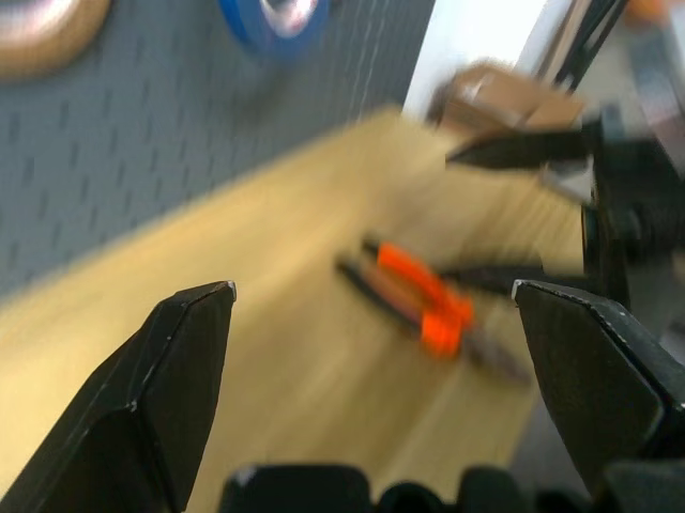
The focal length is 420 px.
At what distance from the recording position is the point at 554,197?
457 millimetres

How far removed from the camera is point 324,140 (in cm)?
43.1

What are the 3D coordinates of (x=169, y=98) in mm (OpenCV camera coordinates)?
(-126, -116, 305)

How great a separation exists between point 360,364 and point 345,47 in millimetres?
342

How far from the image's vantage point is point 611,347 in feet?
0.23

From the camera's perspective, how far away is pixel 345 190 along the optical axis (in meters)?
0.39

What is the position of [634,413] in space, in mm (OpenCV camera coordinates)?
(46, 24, 65)

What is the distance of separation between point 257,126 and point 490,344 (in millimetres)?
289

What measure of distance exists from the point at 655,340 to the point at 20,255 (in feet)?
1.14

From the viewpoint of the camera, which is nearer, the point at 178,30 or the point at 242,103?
the point at 178,30

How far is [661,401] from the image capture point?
0.06m

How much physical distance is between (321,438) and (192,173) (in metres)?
0.25

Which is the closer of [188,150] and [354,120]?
[188,150]

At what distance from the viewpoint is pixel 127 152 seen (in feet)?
1.00

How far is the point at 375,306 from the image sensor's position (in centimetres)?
30.9

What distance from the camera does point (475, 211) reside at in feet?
1.35

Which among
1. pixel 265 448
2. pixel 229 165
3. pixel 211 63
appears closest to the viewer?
pixel 265 448

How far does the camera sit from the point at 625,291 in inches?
6.97

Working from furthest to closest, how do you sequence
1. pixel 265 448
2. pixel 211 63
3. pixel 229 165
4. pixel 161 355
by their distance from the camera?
1. pixel 229 165
2. pixel 211 63
3. pixel 265 448
4. pixel 161 355

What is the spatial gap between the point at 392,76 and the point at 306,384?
44.5 centimetres

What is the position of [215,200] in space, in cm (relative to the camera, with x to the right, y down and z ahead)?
(-10.3, -4.7, 34.4)

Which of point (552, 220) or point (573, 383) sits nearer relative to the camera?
point (573, 383)

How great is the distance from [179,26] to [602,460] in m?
0.31
